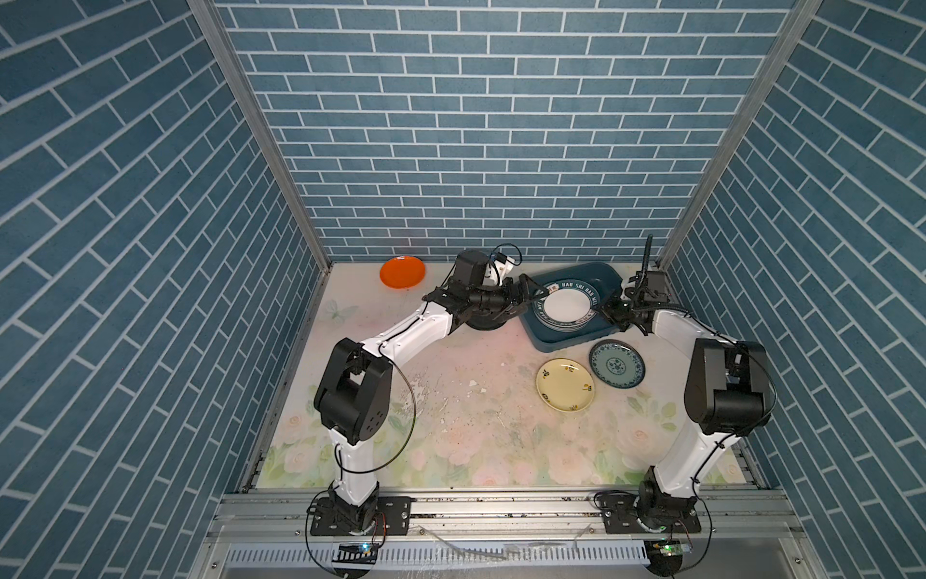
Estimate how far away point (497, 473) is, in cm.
80.9
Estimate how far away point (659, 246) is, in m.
1.244
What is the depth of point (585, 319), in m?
0.975
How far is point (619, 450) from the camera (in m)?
0.845
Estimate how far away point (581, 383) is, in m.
0.949
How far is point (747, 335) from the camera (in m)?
0.886
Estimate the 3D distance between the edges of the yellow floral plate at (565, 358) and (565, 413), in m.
0.151
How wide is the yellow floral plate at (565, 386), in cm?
15.7
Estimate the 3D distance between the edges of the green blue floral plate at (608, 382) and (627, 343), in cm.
13.5
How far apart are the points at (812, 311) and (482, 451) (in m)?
0.753
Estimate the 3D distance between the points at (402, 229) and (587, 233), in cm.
61.7
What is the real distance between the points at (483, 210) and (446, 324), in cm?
57.3
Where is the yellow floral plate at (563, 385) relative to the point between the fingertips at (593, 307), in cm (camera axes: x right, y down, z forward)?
-9.8, 20.7, -4.7
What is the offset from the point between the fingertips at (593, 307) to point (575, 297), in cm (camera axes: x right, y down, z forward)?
-2.9, -2.6, 9.2
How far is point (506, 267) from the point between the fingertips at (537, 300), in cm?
10.6
